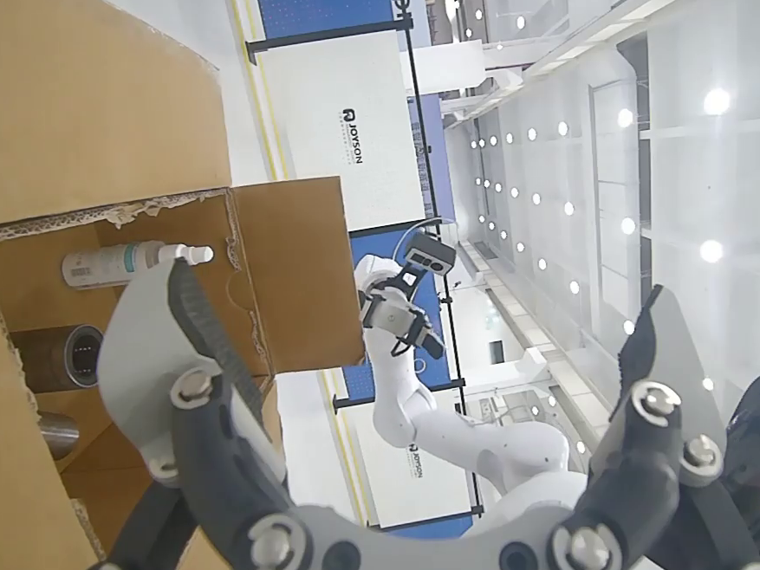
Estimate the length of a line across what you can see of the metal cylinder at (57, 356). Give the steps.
Actual size ≈ 4.9 cm
Edge pixels: (55, 327), (61, 390)
Apparent size = √((61 − 55)² + (390 − 327)²) = 63 px
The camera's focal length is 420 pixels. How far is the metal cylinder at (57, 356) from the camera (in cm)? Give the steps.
Depth = focal length × actual size ÷ apparent size = 420 × 4.9 ÷ 63 = 32.7 cm
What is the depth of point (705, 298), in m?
4.615
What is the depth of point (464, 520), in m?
3.534
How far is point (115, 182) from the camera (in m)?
0.247
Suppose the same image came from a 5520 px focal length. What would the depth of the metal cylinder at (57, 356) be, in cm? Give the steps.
Depth = focal length × actual size ÷ apparent size = 5520 × 4.9 ÷ 63 = 429.3 cm
